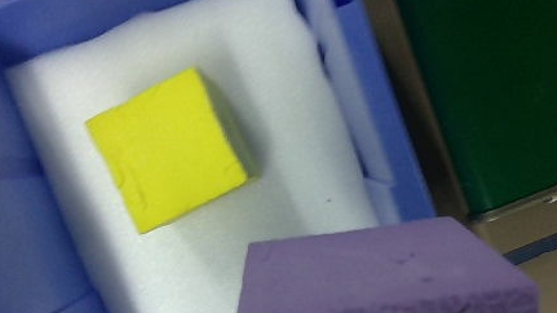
In the real world, how wide is the yellow block? Reply in plain English.
Answer:
The yellow block is approximately 59 millimeters in width.
Give me the range from the camera to the yellow block. Reply in plain English.
Answer:
The yellow block lies at roughly 288 millimeters from the camera.
